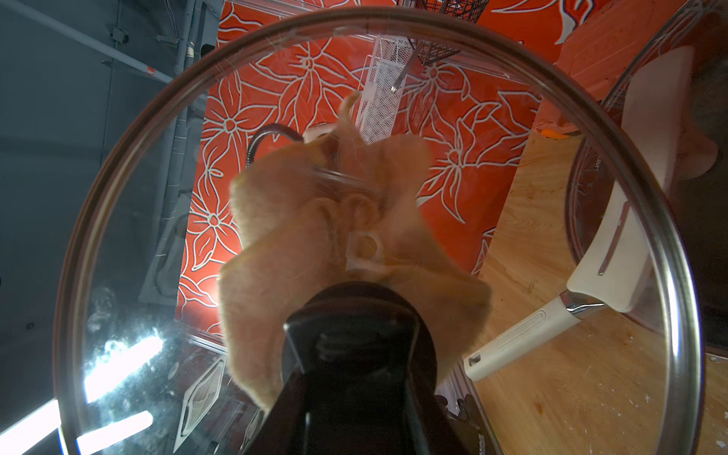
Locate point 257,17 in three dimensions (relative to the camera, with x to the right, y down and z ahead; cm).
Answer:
(-29.5, -56.8, 75.7)

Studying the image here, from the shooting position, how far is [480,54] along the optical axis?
4.57 inches

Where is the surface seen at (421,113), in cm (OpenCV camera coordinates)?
(19.0, -29.1, 73.5)

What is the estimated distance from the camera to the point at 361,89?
738 millimetres

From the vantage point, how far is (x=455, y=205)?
29.77 inches

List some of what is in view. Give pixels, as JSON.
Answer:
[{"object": "cloth", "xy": [307, 243]}]

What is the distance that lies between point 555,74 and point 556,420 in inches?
17.98

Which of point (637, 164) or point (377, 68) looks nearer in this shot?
point (637, 164)

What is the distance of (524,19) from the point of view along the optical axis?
52.0 centimetres

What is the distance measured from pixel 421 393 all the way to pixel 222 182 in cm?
90.2

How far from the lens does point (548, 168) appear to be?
1.777 ft

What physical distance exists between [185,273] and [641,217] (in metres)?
1.098

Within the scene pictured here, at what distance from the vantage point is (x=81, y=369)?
120 millimetres

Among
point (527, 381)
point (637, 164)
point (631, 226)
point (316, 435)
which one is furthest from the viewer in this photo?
point (527, 381)

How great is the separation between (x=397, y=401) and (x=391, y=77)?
0.686 metres

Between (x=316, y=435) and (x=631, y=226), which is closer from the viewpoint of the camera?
(x=316, y=435)

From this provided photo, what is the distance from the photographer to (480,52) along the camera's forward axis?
0.115 meters

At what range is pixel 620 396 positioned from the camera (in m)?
0.293
